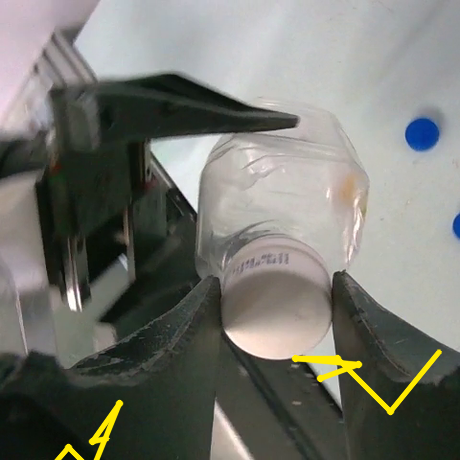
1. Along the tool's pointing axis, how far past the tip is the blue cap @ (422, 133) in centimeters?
23.4 centimetres
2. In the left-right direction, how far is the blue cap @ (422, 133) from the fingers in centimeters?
13.4 centimetres right
